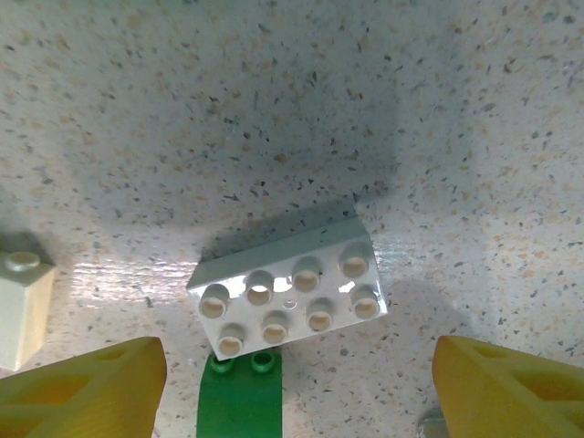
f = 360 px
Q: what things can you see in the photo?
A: a few toy bricks, yellow gripper fingers, a speckled surface
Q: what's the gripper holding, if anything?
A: nothing
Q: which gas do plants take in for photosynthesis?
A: carbon dioxide
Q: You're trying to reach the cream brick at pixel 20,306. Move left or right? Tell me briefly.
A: Left.
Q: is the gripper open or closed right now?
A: open
